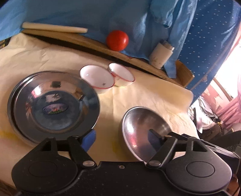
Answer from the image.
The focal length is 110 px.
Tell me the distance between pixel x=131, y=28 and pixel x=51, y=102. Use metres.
Approx. 0.320 m
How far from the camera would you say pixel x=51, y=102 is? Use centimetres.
Approx. 18.1 cm
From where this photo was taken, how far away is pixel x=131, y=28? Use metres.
Approx. 0.307 m
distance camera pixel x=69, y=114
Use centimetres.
Approx. 18.6 cm
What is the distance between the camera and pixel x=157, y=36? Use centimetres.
Approx. 35.2 cm
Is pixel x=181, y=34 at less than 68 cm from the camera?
Yes
